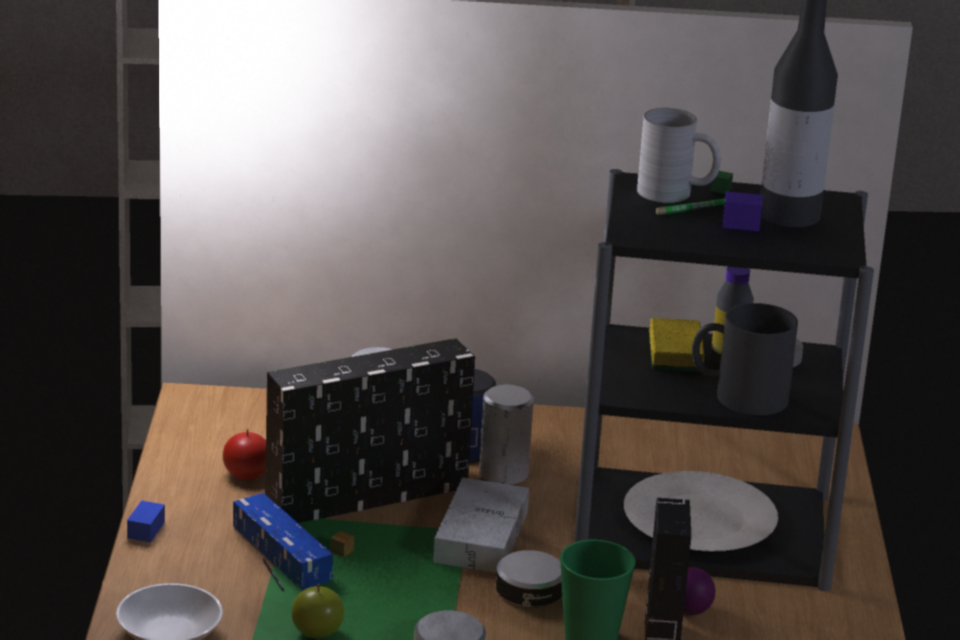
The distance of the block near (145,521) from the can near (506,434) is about 0.49 m.
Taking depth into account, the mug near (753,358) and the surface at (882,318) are 2.97 m apart.
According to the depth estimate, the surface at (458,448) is 3.29 m from the camera.
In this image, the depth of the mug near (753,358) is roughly 3.04 m.
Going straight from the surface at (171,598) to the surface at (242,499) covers 0.21 m.
